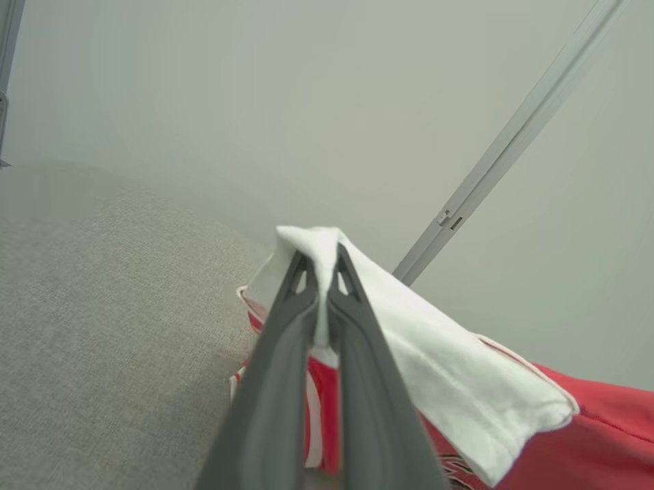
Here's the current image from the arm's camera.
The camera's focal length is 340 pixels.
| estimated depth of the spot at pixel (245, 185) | 71.5 cm. |
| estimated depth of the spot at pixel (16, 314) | 20.9 cm. |
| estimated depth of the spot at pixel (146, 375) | 22.5 cm. |
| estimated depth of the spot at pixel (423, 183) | 70.4 cm. |
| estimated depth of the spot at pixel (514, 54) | 59.9 cm. |
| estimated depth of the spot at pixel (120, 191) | 39.3 cm. |
